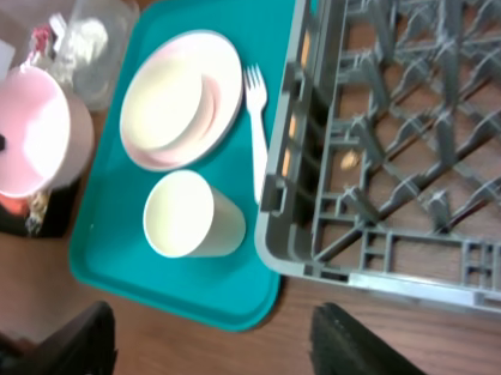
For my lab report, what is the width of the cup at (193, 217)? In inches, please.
3.7
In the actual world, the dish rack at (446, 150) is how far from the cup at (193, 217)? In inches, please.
7.9
